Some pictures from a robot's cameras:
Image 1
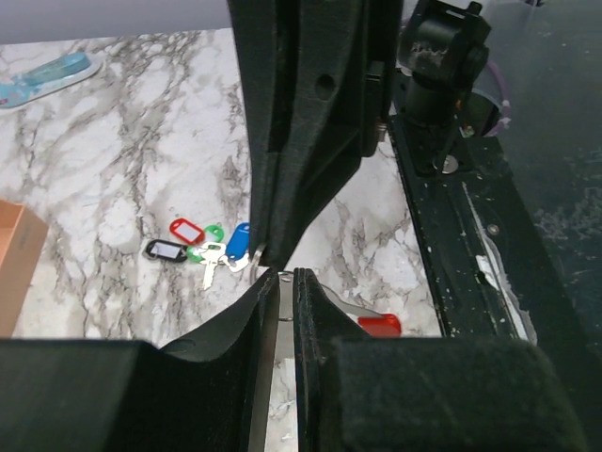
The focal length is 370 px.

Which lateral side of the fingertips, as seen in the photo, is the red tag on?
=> left
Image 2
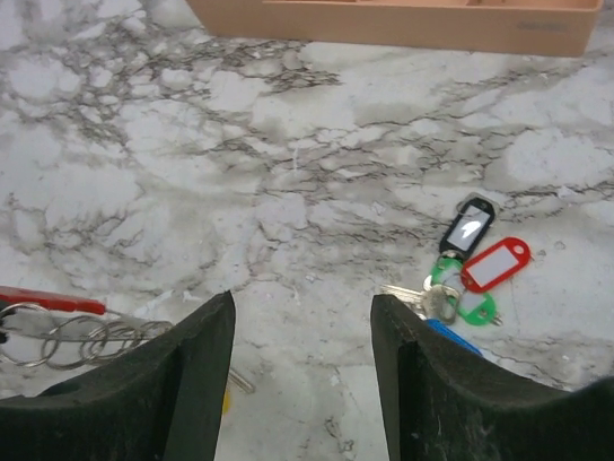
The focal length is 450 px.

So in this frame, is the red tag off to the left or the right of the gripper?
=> right
